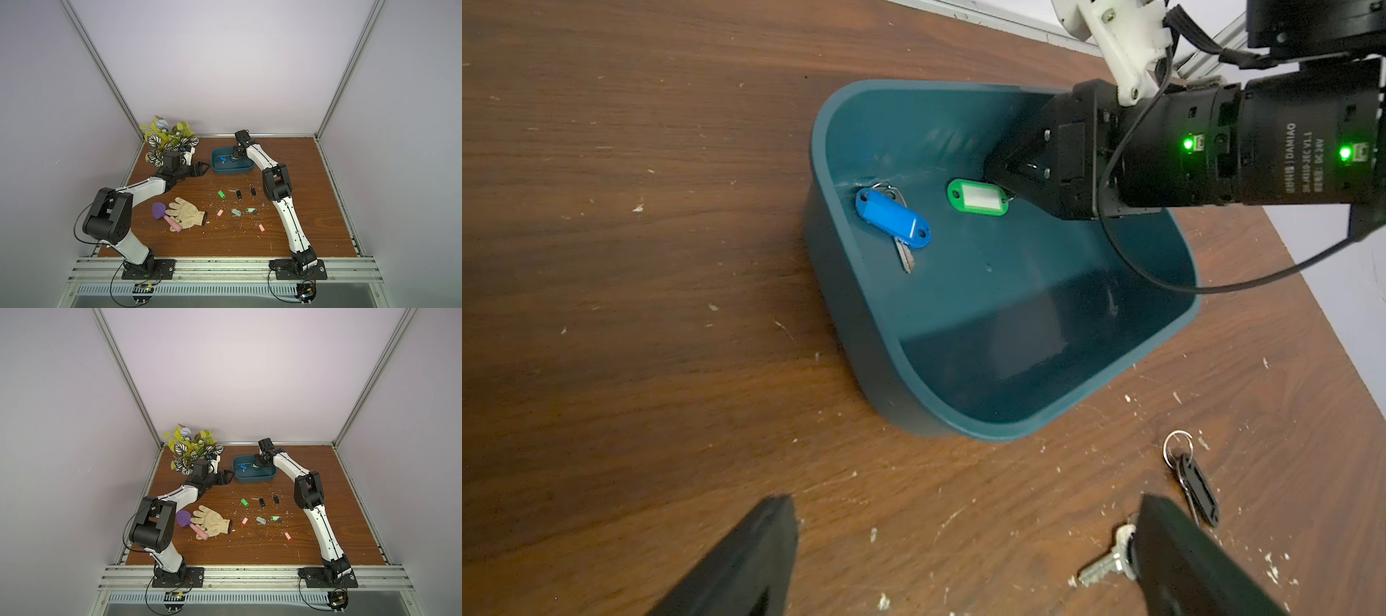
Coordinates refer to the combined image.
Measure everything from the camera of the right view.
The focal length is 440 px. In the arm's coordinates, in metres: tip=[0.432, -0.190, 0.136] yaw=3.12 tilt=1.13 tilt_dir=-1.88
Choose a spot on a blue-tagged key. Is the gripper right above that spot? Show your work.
Blue-tagged key: pixel (891, 216)
Spot straight below the gripper: (809, 532)
Error right in the image ~ 0.018 m
Error up in the image ~ 0.148 m
Image right, in the arm's axes = (cos(yaw), sin(yaw)) = (cos(3.12), sin(3.12)) = (-1.000, 0.022)
Image up, in the arm's axes = (-sin(yaw), cos(yaw)) = (-0.022, -1.000)
Move = error right * image right + error up * image up = 0.018 * (-1.000, 0.022) + 0.148 * (-0.022, -1.000) = (-0.021, -0.148) m
Target = tip + move = (0.432, -0.190) + (-0.021, -0.148) = (0.411, -0.338) m
Length of the move = sqrt((-0.021)**2 + (-0.148)**2) = 0.149 m
Lined up (within 0.02 m)? 0.149 >= 0.02, so no
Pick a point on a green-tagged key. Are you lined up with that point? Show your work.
Green-tagged key: pixel (978, 196)
Spot straight below the gripper: (809, 532)
Error right in the image ~ 0.079 m
Error up in the image ~ 0.189 m
Image right, in the arm's axes = (cos(yaw), sin(yaw)) = (cos(3.12), sin(3.12)) = (-1.000, 0.022)
Image up, in the arm's axes = (-sin(yaw), cos(yaw)) = (-0.022, -1.000)
Move = error right * image right + error up * image up = 0.079 * (-1.000, 0.022) + 0.189 * (-0.022, -1.000) = (-0.083, -0.187) m
Target = tip + move = (0.432, -0.190) + (-0.083, -0.187) = (0.349, -0.377) m
Length of the move = sqrt((-0.083)**2 + (-0.187)**2) = 0.205 m
Lined up (within 0.02 m)? 0.205 >= 0.02, so no
